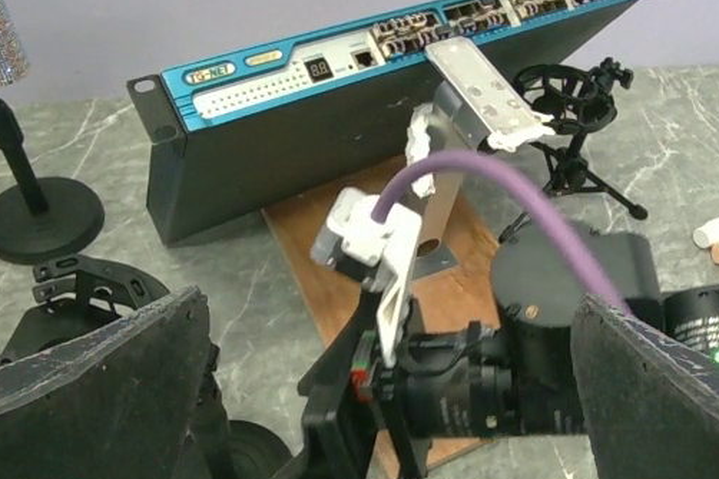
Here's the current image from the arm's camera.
Q: Which side of the glittery microphone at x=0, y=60 would you tap to send it away from the middle of the picture, right or left?
A: Right.
Q: If the gripper pushed the glittery microphone sideways away from itself, which way would the glittery microphone slide, left or right, from the camera's view?
A: Left.
